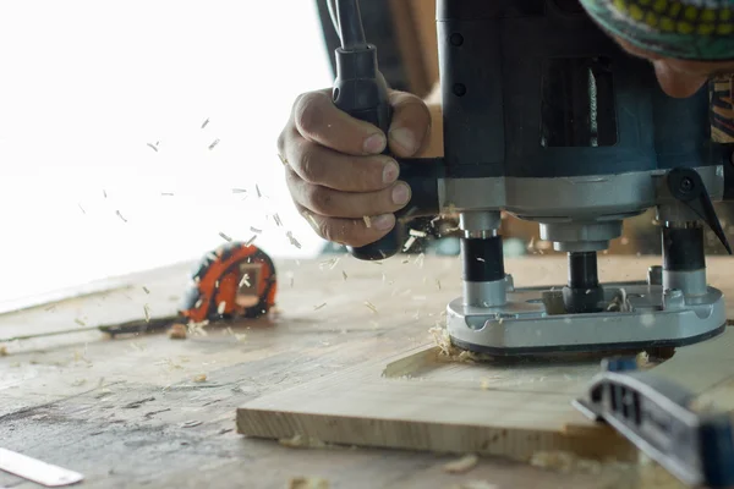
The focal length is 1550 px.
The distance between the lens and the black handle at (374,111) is 1028 millimetres.
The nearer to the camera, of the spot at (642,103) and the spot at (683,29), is the spot at (683,29).
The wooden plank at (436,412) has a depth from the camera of 891 millimetres.
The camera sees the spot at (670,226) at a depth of 1001 millimetres.
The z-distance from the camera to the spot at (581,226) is 1009 millimetres.
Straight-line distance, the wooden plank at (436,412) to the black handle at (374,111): 233 millimetres.
